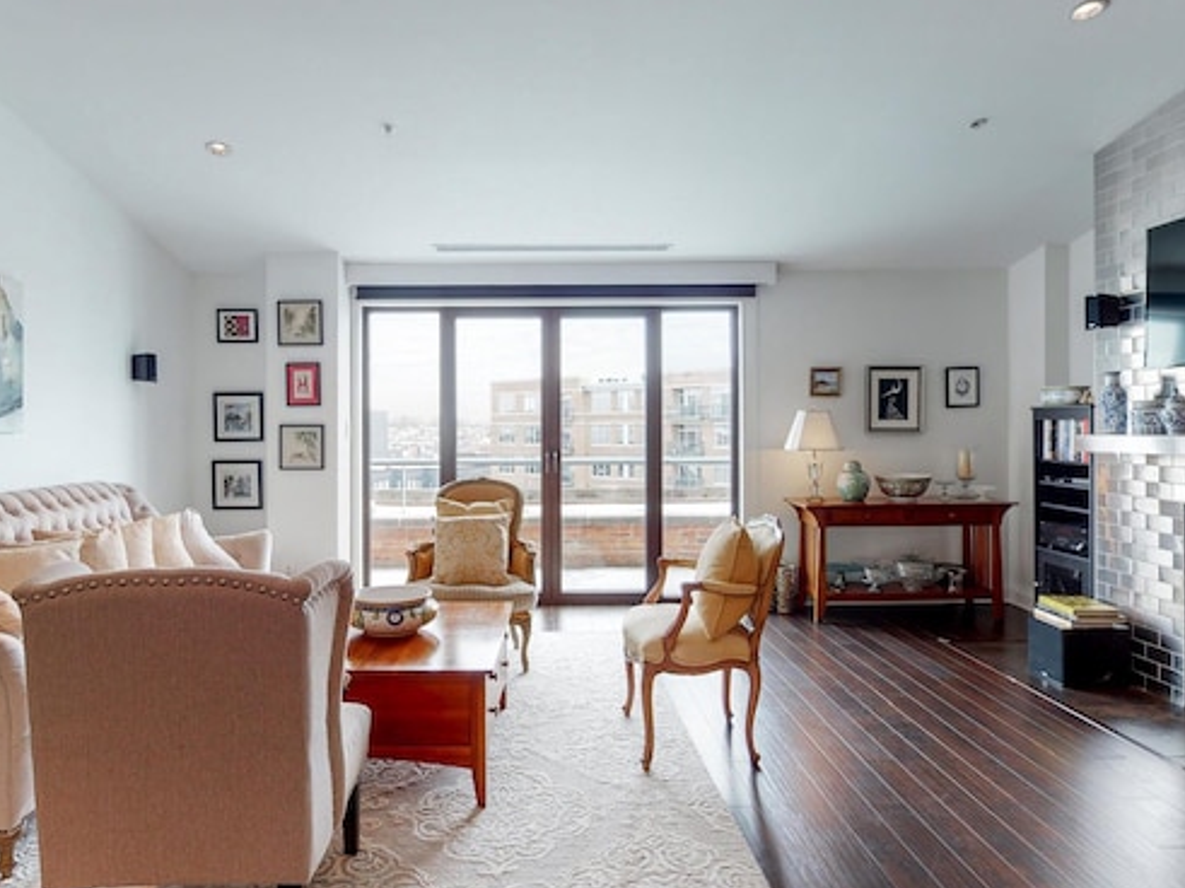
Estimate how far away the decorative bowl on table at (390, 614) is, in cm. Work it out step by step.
Edges: (352, 614), (437, 608)
True span ~ 31.9 cm
Span in the image = sqrt((437 - 352)**2 + (614 - 608)**2) = 85 px
Focal length ~ 790 px
Depth = focal length * true span / span in the image = 790 * 31.9 / 85 = 296.5 cm
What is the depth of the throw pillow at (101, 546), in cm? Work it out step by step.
Edges: (79, 549), (126, 549)
True span ~ 18.2 cm
Span in the image = 126 - 79 = 47 px
Depth = focal length * true span / span in the image = 790 * 18.2 / 47 = 305.9 cm
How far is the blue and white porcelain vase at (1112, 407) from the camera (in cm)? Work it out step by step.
Edges: (1113, 371), (1111, 435)
True span ~ 31.8 cm
Span in the image = sqrt((1113 - 1111)**2 + (435 - 371)**2) = 64 px
Depth = focal length * true span / span in the image = 790 * 31.8 / 64 = 392.5 cm
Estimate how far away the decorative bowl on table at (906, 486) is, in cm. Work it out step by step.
Edges: (874, 482), (931, 482)
True span ~ 37.4 cm
Span in the image = 931 - 874 = 57 px
Depth = focal length * true span / span in the image = 790 * 37.4 / 57 = 518.4 cm
